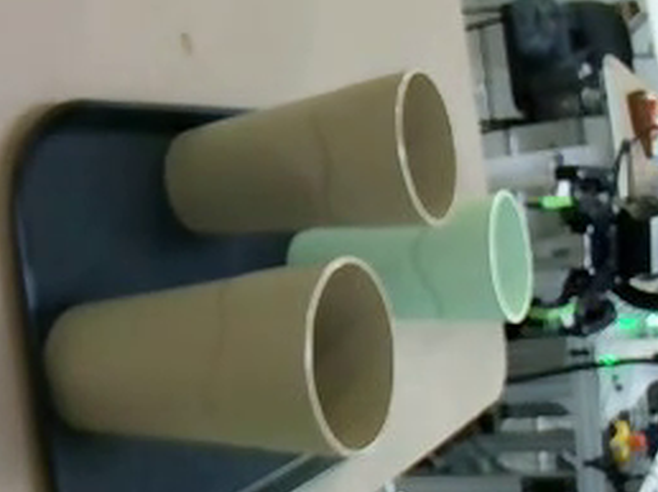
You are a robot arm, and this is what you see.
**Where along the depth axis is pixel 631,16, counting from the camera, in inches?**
Approximately 126.8 in.

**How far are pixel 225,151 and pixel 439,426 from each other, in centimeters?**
Approximately 47.4 cm.

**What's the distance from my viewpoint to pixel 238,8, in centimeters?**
Approximately 64.0 cm.

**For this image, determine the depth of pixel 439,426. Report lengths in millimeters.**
Approximately 896 mm.

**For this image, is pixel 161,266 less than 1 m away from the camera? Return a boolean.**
True

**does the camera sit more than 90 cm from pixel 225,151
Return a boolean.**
False

